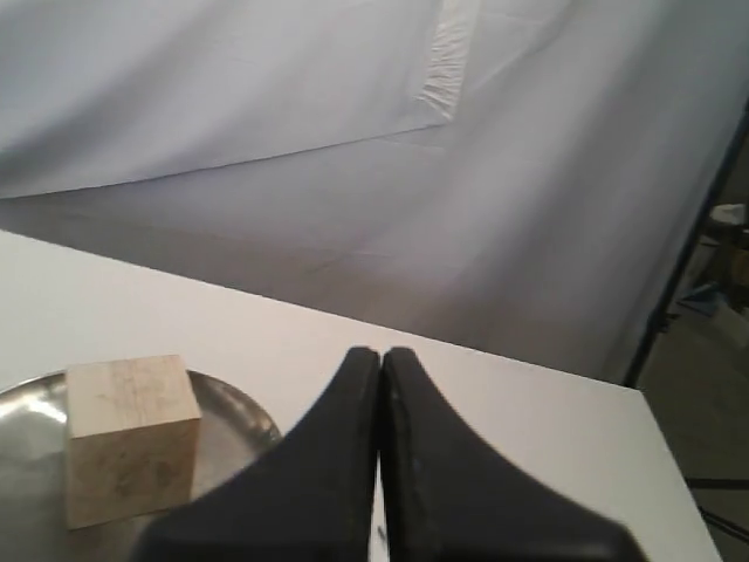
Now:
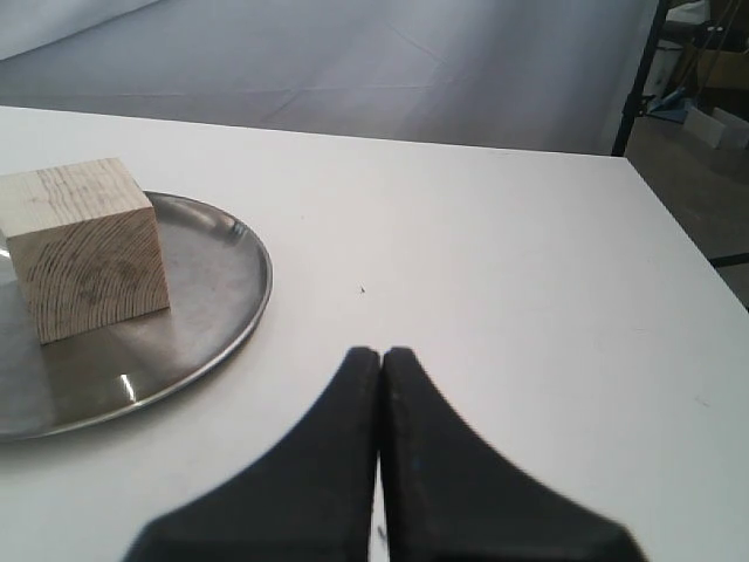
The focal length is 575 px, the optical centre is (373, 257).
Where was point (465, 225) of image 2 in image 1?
hidden
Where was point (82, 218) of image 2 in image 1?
[140, 423]
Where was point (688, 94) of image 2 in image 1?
[720, 289]
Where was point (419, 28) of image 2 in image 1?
[462, 218]
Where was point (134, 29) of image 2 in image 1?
[210, 180]
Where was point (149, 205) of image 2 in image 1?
[198, 415]
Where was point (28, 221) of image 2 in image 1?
[94, 421]
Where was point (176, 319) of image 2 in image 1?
hidden
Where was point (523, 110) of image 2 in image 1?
[550, 304]
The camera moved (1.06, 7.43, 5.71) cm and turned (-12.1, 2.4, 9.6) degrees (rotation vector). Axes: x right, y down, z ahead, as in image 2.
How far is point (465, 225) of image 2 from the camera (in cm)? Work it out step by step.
Match in image 1: hidden, so can't triangulate
Estimated depth ≈ 52.0 cm
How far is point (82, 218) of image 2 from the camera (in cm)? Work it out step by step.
Match in image 1: (140, 423)
Lens distortion: small
Without the rotation = (140, 423) rotated by (12.1, -2.4, -9.6) degrees = (143, 336)
Disparity in y = 336 − 218 = 118 px
Pixels from centre = 336 − 257 = 79 px
Depth = (focal length × move down − pixels from centre × move ahead) ÷ disparity = (575 × 7.43 − 79 × 5.71) ÷ 118 = (4272.25 − 451.09) ÷ 118 = 3821.16 ÷ 118 = 32.4 cm
